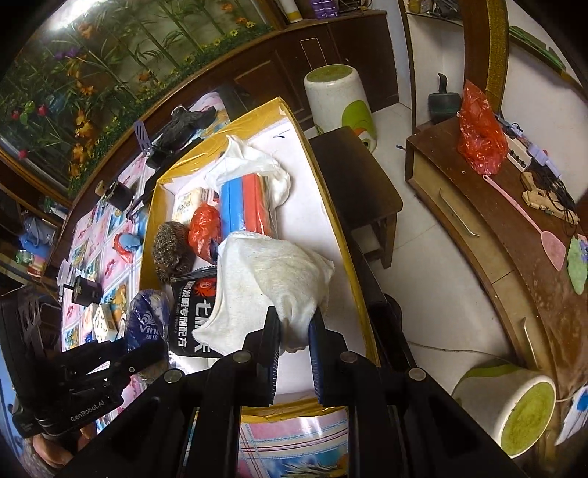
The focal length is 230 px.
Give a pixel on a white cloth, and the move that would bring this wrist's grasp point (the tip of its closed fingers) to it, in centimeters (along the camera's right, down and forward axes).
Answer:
(268, 279), offset (-1.4, -2.1, 0.3)

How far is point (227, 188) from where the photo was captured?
208mm

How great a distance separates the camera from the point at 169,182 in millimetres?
316

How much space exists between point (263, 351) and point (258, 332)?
1.5cm

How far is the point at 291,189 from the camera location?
226mm

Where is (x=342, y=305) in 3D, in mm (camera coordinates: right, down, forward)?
(40, 38, 165)

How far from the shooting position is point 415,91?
760mm

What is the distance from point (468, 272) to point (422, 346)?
37.5 cm

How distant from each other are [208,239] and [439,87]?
1290 mm

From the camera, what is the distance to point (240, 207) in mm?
200

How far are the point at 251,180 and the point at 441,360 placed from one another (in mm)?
936

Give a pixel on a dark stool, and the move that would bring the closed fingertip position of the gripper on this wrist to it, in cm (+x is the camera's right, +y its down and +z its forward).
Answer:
[357, 177], offset (17.8, -24.3, 43.3)

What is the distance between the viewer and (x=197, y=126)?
15.94 inches

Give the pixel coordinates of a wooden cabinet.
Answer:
(496, 206)

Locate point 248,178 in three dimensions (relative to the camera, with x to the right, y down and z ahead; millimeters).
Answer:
(-39, -70, 199)

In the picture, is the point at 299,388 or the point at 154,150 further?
the point at 154,150

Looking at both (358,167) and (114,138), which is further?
(114,138)

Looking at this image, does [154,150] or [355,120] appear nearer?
[154,150]

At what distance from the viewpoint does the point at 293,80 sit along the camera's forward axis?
42.59 inches

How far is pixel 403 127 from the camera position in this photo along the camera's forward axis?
114.5 centimetres
